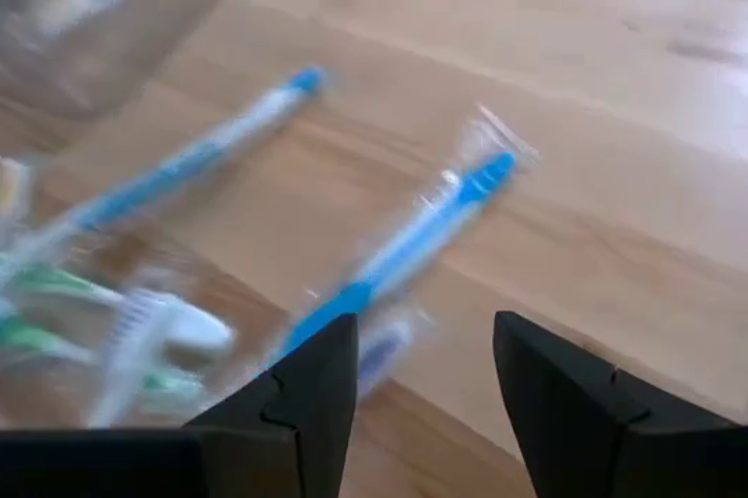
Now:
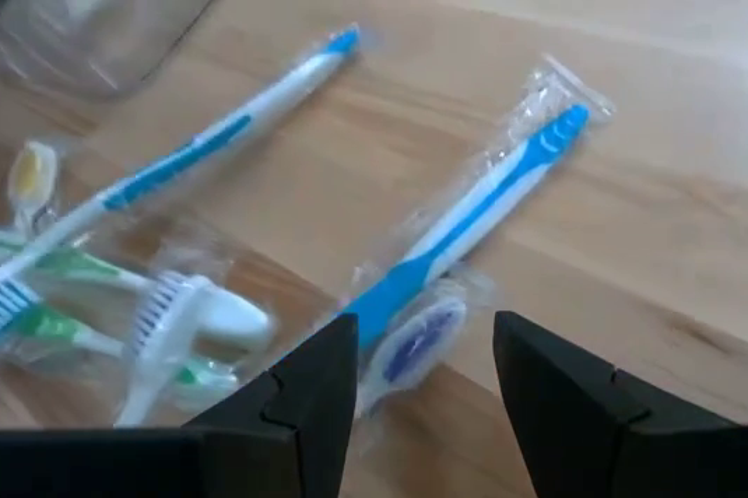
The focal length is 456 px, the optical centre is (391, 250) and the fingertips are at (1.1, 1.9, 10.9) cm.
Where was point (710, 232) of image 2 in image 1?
[606, 267]
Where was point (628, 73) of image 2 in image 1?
[549, 126]
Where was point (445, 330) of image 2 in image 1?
[390, 346]
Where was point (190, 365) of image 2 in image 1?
[159, 373]
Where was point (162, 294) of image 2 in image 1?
[133, 308]
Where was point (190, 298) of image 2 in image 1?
[161, 313]
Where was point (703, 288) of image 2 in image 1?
[601, 313]
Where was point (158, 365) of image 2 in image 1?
[129, 373]
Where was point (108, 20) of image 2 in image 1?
[80, 42]
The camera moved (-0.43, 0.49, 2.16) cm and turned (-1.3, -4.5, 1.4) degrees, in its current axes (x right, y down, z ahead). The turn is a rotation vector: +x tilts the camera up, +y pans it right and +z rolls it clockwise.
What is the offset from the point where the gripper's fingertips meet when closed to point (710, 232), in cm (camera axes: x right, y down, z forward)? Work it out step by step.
Match in image 1: (606, 267)
Lens distortion: small
With the camera's turn undone = (606, 267) rotated by (1.3, 4.5, -1.4) degrees = (652, 251)
Parallax in x = 652 - 710 = -58 px
Pixels from centre = 652 - 391 = 261 px
Depth = (focal length * move right - pixels from centre * move ahead) / parallax = (456 * (-0.43) - 261 * 2.16) / (-58) = (-196.08 - 563.76) / (-58) = -759.84 / (-58) = 13.1 cm
Right of the camera = (x - centre x) * depth / focal length = (710 - 391) * 13.1 / 456 = 9.2 cm
Down from the camera = (y - centre y) * depth / focal length = (232 - 250) * 13.1 / 456 = -0.5 cm
From the fingertips = (right, down, depth) - fingertips = (9.2, -0.5, 13.1) - (1.1, 1.9, 10.9) = (8.1, -2.4, 2.2) cm
Between the fingers? no
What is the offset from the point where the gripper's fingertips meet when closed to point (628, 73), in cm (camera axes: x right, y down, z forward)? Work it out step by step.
Match in image 1: (549, 126)
Lens distortion: small
With the camera's turn undone = (549, 126) rotated by (1.3, 4.5, -1.4) degrees = (588, 106)
Parallax in x = 588 - 628 = -40 px
Pixels from centre = 588 - 391 = 197 px
Depth = (focal length * move right - pixels from centre * move ahead) / parallax = (456 * (-0.43) - 197 * 2.16) / (-40) = (-196.08 - 425.52) / (-40) = -621.6 / (-40) = 15.5 cm
Right of the camera = (x - centre x) * depth / focal length = (628 - 391) * 15.5 / 456 = 8.1 cm
Down from the camera = (y - centre y) * depth / focal length = (73 - 250) * 15.5 / 456 = -6.0 cm
From the fingertips = (right, down, depth) - fingertips = (8.1, -6.0, 15.5) - (1.1, 1.9, 10.9) = (7.0, -7.9, 4.6) cm
Between the fingers? no
